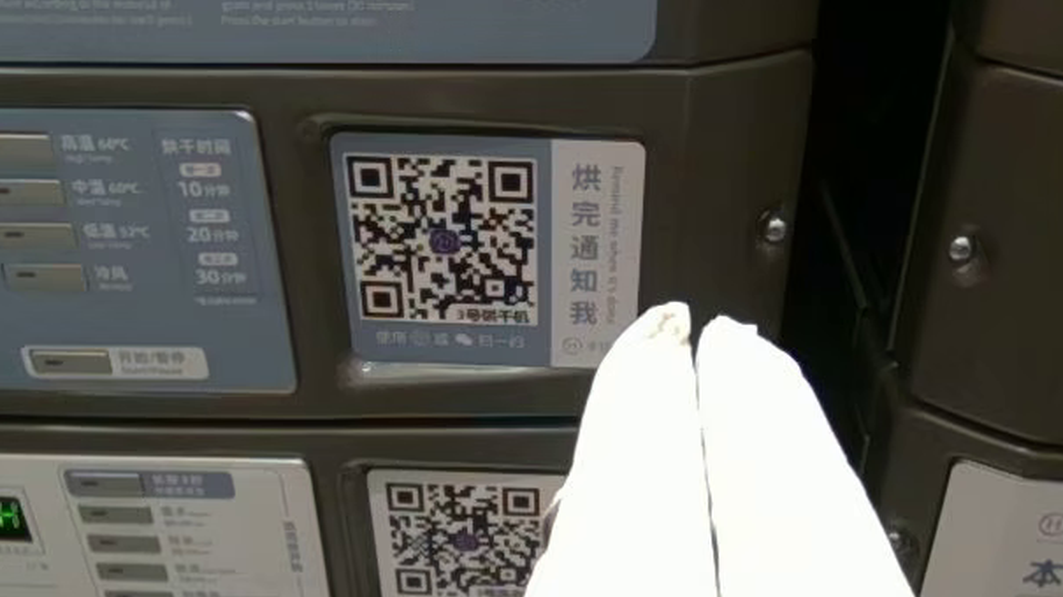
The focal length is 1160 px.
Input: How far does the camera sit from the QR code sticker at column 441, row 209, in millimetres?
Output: around 378 mm
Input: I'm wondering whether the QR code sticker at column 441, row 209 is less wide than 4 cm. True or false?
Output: false
